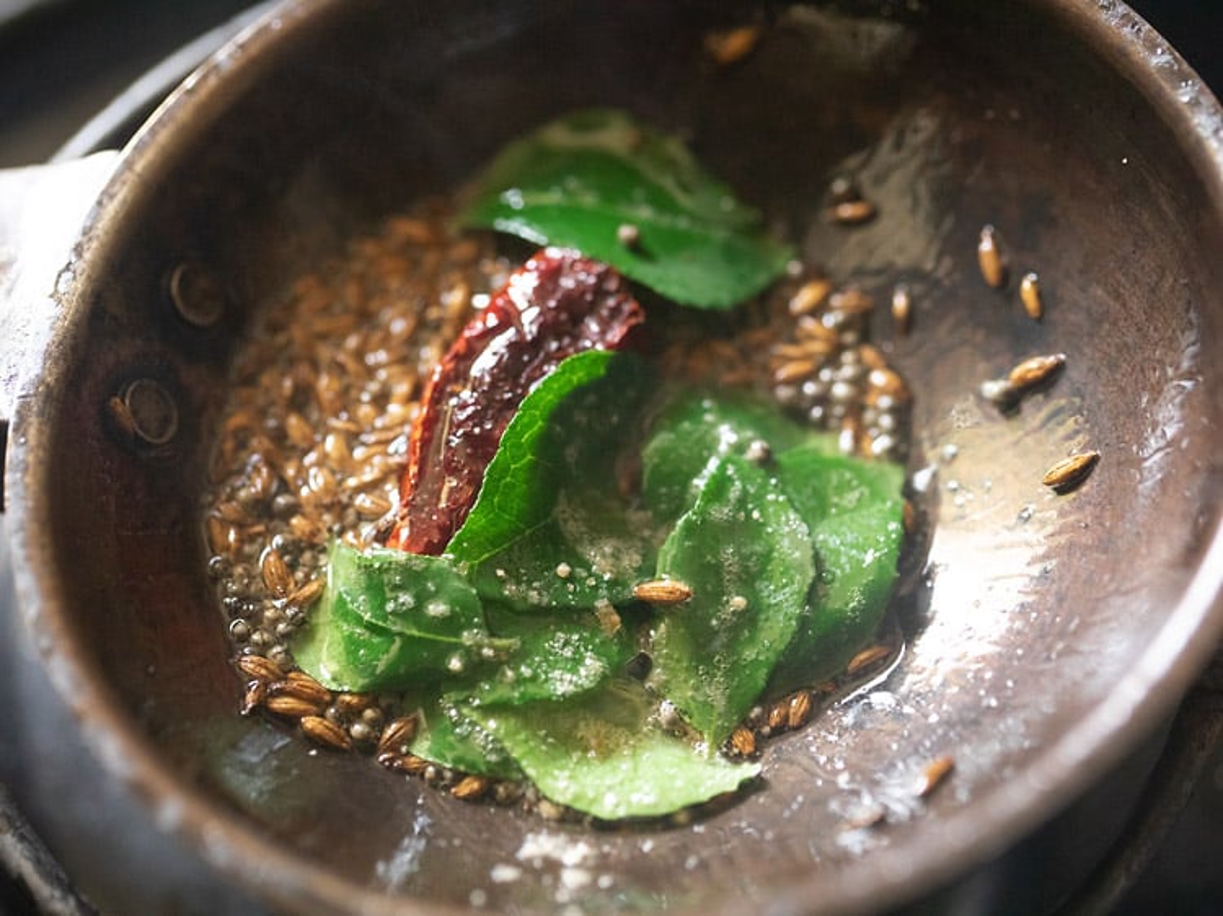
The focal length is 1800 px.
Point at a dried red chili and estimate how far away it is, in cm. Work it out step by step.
Position in the image: (501, 382)
Endpoints: (387, 541), (589, 261)
Span in pixels = sqrt((589 - 387)^2 + (541 - 261)^2) = 345 px
Physical span: about 3.3 cm
Distance from the camera = focal length * physical span / span in pixels = 1800 * 3.3 / 345 = 17.2 cm
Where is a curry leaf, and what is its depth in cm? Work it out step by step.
Position in the image: (635, 194)
Endpoints: (498, 158), (785, 266)
Span in pixels = sqrt((785 - 498)^2 + (266 - 158)^2) = 307 px
Physical span: about 3.2 cm
Distance from the camera = focal length * physical span / span in pixels = 1800 * 3.2 / 307 = 18.8 cm
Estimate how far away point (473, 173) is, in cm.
19.3
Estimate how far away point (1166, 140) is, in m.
0.157
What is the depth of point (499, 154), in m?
0.192
